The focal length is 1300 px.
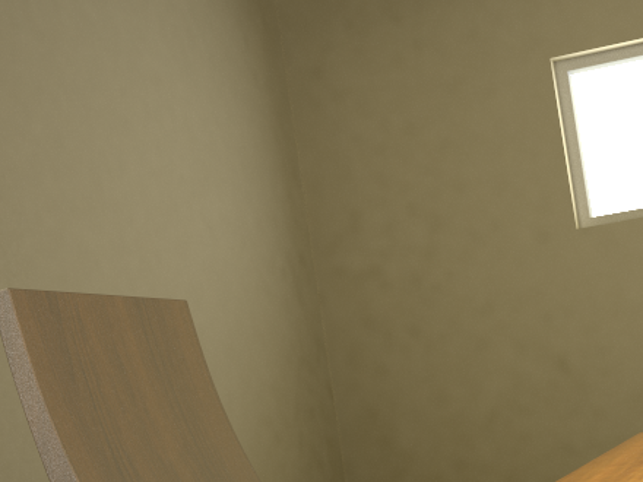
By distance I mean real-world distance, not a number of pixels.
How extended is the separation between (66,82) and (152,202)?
0.64 m

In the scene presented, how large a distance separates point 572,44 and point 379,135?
3.49 feet

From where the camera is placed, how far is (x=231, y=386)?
553 cm

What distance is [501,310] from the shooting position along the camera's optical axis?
630 centimetres

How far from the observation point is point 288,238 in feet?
21.1

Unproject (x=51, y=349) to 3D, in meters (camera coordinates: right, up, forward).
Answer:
(-0.23, -0.10, 1.16)

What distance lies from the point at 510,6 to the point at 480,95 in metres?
0.46

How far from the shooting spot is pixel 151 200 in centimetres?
518

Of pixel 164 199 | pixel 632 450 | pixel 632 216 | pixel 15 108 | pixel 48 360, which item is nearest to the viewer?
pixel 48 360

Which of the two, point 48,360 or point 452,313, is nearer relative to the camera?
point 48,360

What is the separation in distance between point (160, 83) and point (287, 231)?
124 cm

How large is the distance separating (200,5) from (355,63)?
101 centimetres

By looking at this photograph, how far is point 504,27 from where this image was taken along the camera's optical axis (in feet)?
21.0

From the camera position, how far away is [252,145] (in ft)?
20.4

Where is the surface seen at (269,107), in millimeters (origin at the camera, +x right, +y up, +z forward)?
(-249, 655, 6509)

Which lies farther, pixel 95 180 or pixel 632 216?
pixel 632 216

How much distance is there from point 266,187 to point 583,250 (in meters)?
1.55

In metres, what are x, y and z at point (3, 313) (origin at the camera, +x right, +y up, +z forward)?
(-0.27, -0.06, 1.13)

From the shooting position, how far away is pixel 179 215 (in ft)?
17.6

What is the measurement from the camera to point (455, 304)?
6.39m

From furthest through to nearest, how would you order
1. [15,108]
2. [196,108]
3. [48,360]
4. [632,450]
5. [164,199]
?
[196,108] → [164,199] → [15,108] → [632,450] → [48,360]

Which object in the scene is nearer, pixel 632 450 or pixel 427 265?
pixel 632 450

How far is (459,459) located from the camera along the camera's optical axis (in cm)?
633
